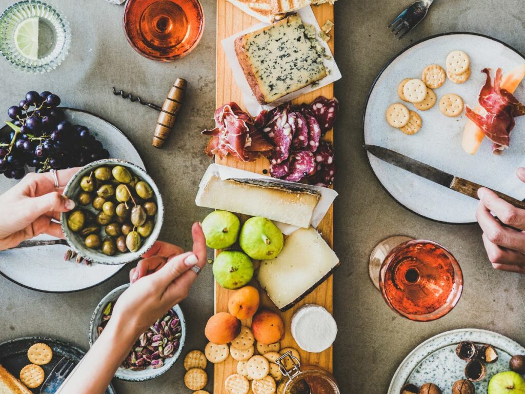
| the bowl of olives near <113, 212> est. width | 4.8 inches |
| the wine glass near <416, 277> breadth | 4.2 inches |
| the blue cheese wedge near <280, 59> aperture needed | 4.4 inches |
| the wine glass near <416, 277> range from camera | 29.5 inches |
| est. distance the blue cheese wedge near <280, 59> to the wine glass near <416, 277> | 13.9 inches |
